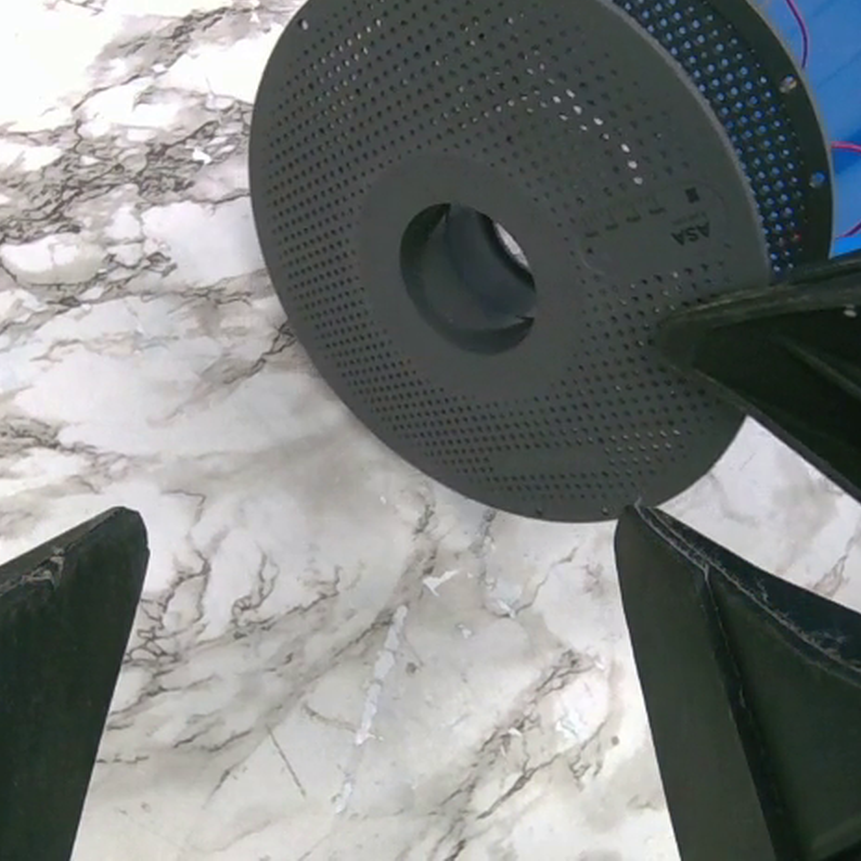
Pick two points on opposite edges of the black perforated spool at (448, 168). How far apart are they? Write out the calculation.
Real span ≈ 18.9 cm
Endpoints: (298, 18), (724, 445)
Span in pixels = √((724 - 298)² + (445 - 18)²) = 603 px
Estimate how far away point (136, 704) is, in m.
0.307
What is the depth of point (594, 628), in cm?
39.2
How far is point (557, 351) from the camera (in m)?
0.264
